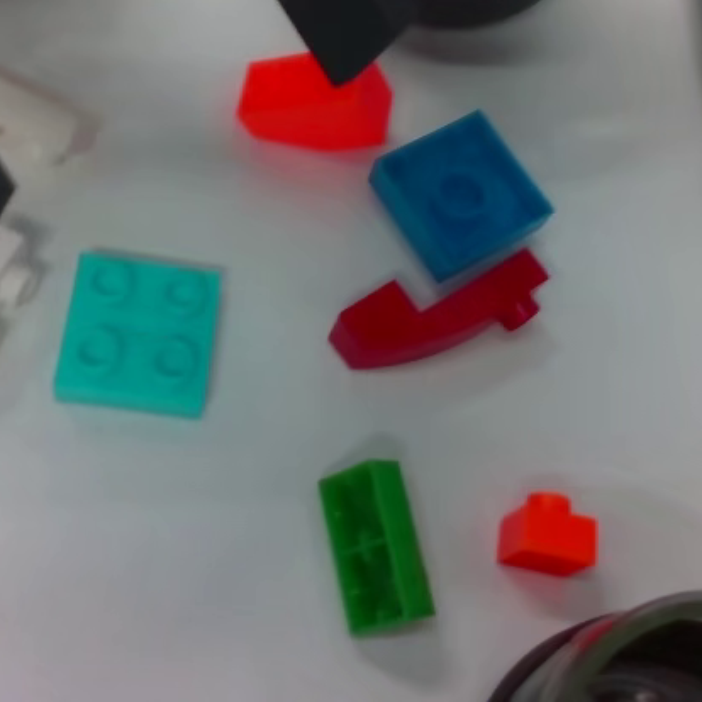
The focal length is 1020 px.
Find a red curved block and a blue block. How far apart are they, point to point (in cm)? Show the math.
Red curved block: pixel (378, 333), depth ~ 22.6 cm
Blue block: pixel (453, 189), depth ~ 24.6 cm
Gap across the image ~ 3.9 cm
Depth gap = 24.6 - 22.6 = 2.0 cm
Straight-line distance = sqrt(gap across the image**2 + depth gap**2) = sqrt(3.9**2 + 2.0**2) = 4.4 cm
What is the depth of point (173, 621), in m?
0.21
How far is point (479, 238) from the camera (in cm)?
24.1
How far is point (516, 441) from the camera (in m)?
0.23
